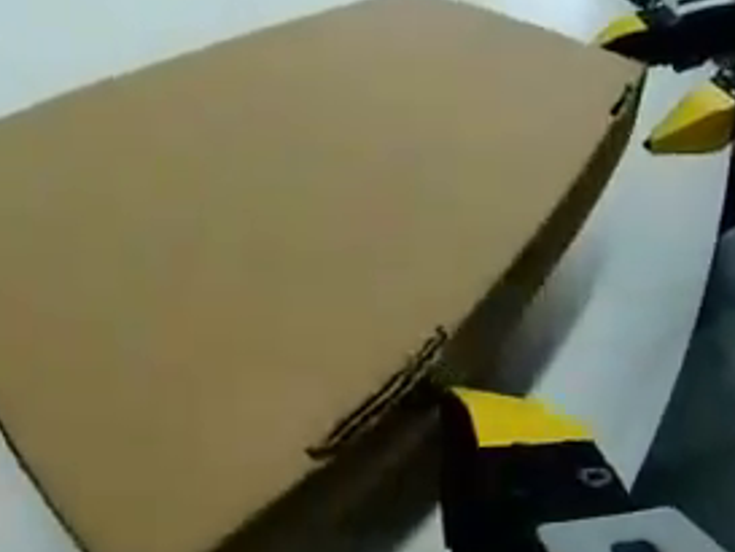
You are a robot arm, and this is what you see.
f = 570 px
Query: How far off is the box at <267, 265> from whoever took this picture (millimeters)?
Result: 118
Query: From where this photo was taken, how far away is the spot at pixel <432, 529> (millimeters)?
Result: 228
Query: What distance is the spot at pixel <440, 138> from the camera at (millimeters)?
Result: 164
